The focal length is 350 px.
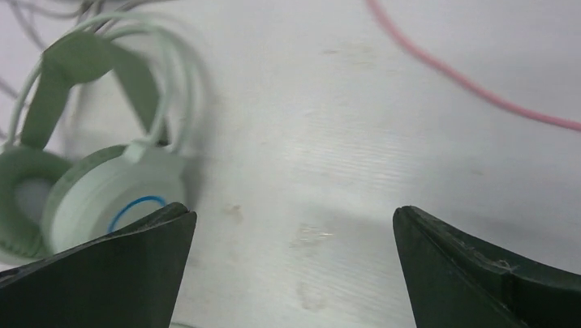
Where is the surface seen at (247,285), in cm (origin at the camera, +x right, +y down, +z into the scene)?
(-3.5, 10.0, 28.9)

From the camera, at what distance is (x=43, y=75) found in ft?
1.038

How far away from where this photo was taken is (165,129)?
29.8 cm

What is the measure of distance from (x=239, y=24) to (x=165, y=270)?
0.237 m

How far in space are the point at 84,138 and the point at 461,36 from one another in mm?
353

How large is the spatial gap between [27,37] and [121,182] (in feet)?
0.929

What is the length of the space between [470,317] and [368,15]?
232mm

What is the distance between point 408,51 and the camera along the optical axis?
0.250 meters

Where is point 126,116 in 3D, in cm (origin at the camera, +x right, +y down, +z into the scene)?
(-15.6, -4.6, 34.1)

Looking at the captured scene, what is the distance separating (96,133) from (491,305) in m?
0.371

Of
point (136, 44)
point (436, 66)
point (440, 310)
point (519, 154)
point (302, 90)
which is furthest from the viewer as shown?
point (136, 44)

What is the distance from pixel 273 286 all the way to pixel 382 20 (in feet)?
0.723

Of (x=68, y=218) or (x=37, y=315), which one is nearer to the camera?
(x=37, y=315)

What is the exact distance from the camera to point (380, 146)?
10.04 inches

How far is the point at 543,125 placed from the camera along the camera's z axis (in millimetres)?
219

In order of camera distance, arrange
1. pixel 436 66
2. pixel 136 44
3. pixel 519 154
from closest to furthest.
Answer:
pixel 519 154 < pixel 436 66 < pixel 136 44

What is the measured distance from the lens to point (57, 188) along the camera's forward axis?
0.234 m

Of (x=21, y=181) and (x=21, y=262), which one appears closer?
(x=21, y=262)

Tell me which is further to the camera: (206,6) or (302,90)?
(206,6)

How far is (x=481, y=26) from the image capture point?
234 mm

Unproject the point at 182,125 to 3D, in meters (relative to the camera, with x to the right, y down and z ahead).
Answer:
(-0.096, -0.034, 0.318)

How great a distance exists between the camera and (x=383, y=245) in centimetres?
25.1

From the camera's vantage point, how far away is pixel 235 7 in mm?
303
